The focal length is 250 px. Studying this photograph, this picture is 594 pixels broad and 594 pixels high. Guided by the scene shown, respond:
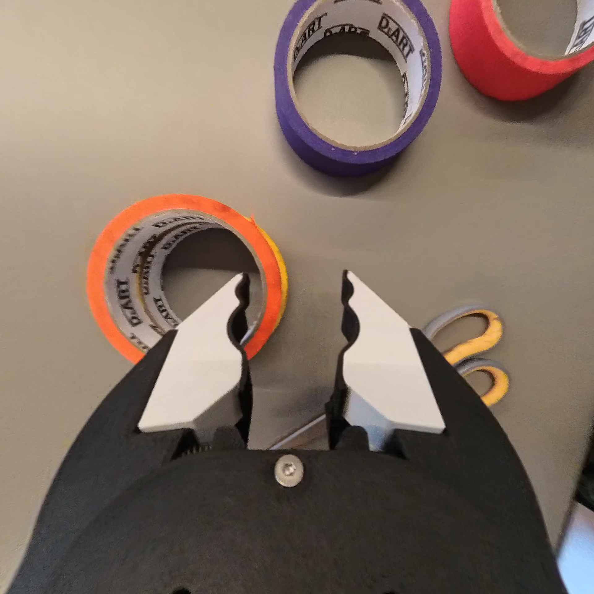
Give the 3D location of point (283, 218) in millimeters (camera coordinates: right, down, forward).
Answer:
(-9, -55, 173)

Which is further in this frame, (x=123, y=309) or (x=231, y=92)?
(x=231, y=92)

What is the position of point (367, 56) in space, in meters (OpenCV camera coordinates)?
(0.045, -0.154, 0.160)

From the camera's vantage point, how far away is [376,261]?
0.595ft

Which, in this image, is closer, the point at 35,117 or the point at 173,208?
the point at 173,208

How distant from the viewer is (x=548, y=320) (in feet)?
0.64

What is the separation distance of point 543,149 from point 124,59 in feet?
0.93

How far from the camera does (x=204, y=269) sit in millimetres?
174

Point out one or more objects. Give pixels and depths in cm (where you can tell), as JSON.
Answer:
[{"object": "red roll", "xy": [498, 64], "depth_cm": 14.8}, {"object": "yellow tape roll", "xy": [280, 266]}, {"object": "purple tape roll", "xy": [321, 157], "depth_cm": 14.9}, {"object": "orange tape roll", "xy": [180, 202], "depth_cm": 12.1}, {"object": "grey table", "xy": [128, 96], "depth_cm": 15.5}]

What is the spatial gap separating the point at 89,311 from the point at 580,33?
37.1cm

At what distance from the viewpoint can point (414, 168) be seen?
17.3cm

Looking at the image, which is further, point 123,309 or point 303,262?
point 303,262

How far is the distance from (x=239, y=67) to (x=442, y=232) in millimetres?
174

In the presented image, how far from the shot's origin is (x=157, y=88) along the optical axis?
0.511 ft

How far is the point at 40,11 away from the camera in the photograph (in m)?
0.15

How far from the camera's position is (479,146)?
0.17 metres

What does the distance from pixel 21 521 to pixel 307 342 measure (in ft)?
0.86

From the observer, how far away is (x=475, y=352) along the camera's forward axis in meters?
0.18
